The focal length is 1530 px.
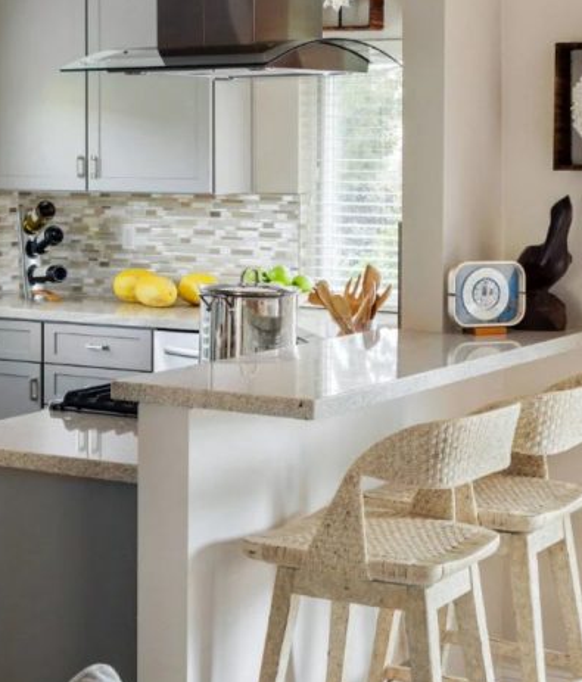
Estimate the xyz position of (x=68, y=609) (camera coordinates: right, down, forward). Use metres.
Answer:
(-0.46, 0.56, 3.17)

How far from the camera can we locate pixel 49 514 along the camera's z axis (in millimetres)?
3186

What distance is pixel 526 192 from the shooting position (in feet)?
13.6

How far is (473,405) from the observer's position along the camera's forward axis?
4066 millimetres

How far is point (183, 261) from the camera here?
21.5 feet

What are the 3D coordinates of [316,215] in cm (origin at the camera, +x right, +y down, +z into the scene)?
(10, -51, 625)

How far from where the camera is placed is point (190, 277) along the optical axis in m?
6.22

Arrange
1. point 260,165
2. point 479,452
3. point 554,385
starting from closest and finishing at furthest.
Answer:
point 479,452, point 554,385, point 260,165

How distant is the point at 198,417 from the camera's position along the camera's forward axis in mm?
2926

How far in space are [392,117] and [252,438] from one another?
317 centimetres

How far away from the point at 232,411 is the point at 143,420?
0.18 metres

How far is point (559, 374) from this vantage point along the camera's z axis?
13.5 feet

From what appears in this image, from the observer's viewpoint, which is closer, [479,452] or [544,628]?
[479,452]

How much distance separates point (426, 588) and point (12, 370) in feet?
12.1

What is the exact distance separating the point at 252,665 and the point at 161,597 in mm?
315

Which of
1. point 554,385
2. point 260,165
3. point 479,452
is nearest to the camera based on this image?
point 479,452

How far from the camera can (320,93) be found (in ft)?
20.2

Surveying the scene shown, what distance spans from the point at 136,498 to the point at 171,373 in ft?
0.89

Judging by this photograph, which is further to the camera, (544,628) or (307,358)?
(544,628)

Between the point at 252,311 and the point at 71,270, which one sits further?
the point at 71,270

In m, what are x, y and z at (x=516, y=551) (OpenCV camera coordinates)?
(0.49, 0.46, 3.31)

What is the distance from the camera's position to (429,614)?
9.36 feet

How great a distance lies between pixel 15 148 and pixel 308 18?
2600 millimetres
